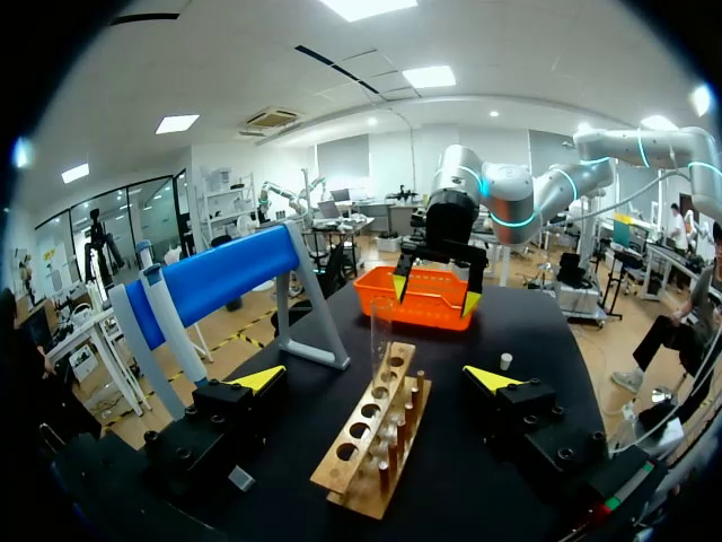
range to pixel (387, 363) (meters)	0.248
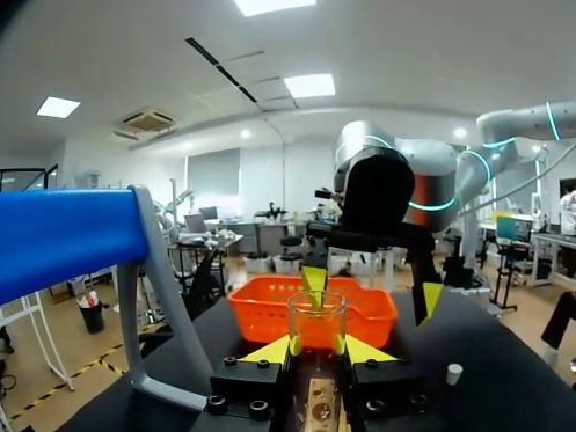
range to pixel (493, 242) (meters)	1.796
